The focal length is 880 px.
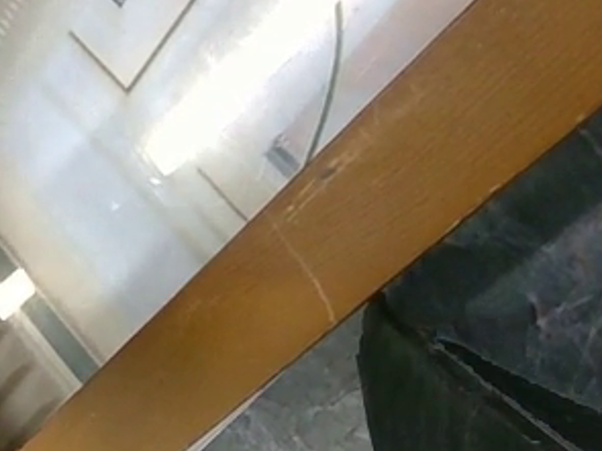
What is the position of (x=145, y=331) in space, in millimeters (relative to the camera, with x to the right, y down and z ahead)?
(-26, 18, 147)

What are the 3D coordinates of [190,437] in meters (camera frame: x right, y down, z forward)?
(-0.019, 0.036, 0.148)

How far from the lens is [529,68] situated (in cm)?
11.9

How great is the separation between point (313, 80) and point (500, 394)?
0.063 metres

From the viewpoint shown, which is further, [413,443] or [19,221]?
[19,221]

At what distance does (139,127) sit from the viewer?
0.535 ft

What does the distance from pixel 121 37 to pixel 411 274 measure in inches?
2.65

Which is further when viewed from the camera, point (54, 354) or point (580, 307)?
point (54, 354)

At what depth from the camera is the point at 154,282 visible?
0.168 meters

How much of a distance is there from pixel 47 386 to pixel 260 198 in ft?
0.225

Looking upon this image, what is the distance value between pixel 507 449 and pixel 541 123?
0.044m

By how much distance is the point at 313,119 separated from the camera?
149 millimetres

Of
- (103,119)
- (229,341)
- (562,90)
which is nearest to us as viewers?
(562,90)

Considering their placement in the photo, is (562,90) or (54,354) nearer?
(562,90)

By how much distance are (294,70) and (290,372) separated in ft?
0.184

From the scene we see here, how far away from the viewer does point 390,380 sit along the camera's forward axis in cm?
13.5

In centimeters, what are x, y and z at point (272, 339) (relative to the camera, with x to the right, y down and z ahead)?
(-0.5, 1.8, 13.9)

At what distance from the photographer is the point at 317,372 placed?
0.540 feet

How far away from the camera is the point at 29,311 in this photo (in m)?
0.183

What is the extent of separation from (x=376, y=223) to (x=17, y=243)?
0.285 ft

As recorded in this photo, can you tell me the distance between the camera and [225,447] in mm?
176

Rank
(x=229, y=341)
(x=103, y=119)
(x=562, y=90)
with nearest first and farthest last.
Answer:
(x=562, y=90)
(x=229, y=341)
(x=103, y=119)

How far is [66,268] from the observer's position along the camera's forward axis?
6.94 inches
